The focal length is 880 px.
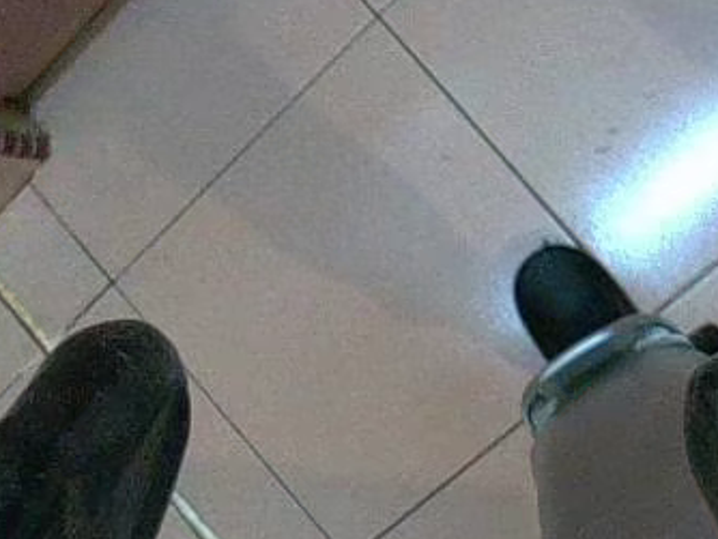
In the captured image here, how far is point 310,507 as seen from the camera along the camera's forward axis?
660 millimetres

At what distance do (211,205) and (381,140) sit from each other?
139 mm

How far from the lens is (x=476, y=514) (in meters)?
0.63

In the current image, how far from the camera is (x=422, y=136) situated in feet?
2.06

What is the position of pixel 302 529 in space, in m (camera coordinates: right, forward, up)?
(-0.045, 0.663, -0.205)

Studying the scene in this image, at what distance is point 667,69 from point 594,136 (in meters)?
0.06

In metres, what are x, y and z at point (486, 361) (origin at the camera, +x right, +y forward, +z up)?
(0.094, 0.624, -0.068)

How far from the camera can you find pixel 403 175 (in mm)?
633

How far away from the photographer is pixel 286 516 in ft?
2.18

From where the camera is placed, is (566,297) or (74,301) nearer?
(566,297)

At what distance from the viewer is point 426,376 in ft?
2.08

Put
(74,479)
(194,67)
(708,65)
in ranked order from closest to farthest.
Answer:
1. (74,479)
2. (708,65)
3. (194,67)

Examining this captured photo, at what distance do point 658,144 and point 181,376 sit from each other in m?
0.55

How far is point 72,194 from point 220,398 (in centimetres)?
19.9

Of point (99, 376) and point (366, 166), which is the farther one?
point (366, 166)

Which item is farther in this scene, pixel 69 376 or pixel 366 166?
pixel 366 166

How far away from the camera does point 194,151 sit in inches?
26.16

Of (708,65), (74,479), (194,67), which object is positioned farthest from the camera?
(194,67)

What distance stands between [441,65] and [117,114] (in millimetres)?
253

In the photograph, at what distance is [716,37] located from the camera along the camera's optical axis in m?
0.58

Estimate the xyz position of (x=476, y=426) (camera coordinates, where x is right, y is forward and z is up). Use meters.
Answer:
(0.087, 0.627, -0.116)

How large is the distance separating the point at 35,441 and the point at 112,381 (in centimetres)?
1.5

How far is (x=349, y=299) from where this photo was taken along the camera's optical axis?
25.46 inches
